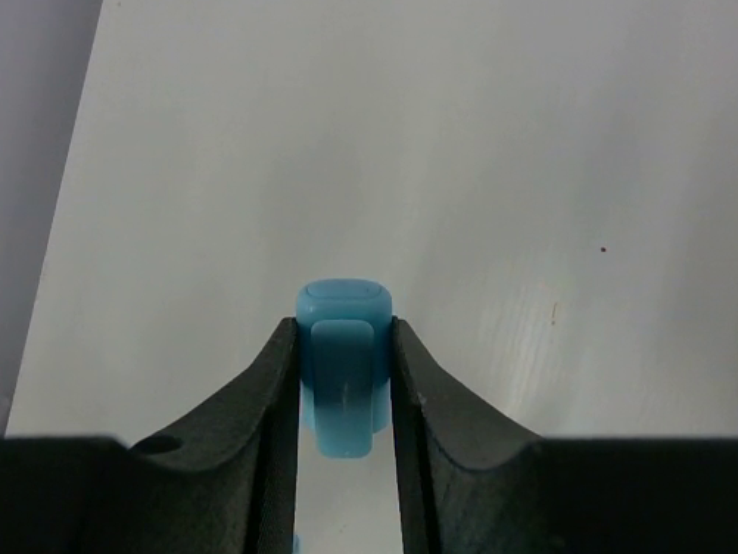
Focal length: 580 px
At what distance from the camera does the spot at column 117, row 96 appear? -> Close to 559 mm.
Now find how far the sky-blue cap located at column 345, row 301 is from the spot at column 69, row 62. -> Straight line: 642 mm.
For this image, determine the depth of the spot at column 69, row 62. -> Close to 626 mm.
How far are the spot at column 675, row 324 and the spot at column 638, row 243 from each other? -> roughly 47 mm
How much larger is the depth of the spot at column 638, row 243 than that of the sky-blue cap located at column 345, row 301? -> 182 mm more distance.
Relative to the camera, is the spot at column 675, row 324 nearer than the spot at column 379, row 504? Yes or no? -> yes
